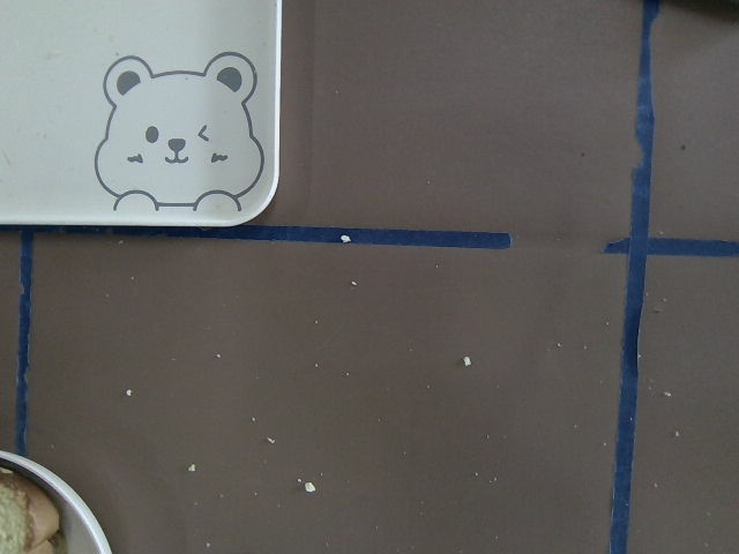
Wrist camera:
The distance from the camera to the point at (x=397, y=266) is 33.2 cm.
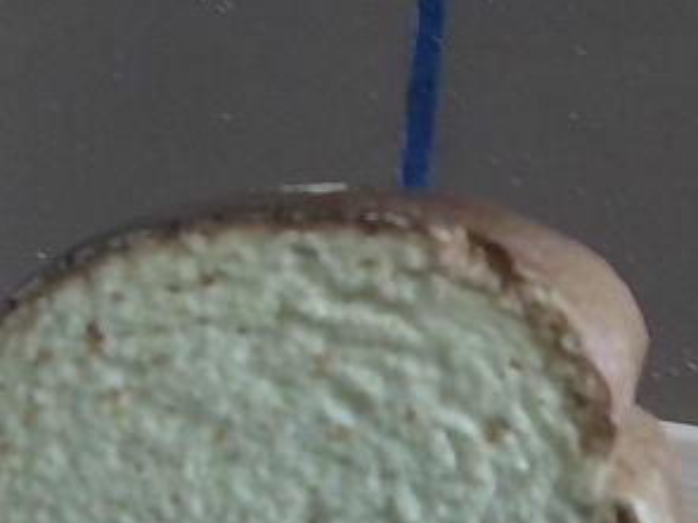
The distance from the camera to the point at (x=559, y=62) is 30.4 cm.
